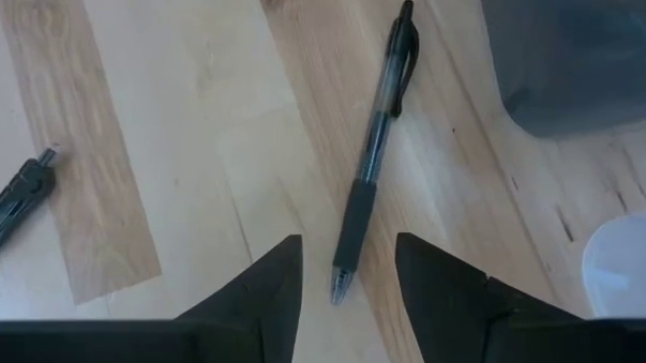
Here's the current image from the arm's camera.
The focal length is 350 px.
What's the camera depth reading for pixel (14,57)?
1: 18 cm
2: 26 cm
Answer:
1
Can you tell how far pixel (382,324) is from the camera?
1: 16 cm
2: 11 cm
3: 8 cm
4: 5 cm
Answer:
1
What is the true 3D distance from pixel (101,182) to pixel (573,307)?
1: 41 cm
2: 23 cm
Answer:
2
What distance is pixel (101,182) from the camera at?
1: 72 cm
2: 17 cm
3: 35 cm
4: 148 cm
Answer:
2
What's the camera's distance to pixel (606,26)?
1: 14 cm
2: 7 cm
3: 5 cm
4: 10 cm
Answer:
4
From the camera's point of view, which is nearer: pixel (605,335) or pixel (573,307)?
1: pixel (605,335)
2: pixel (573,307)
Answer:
1
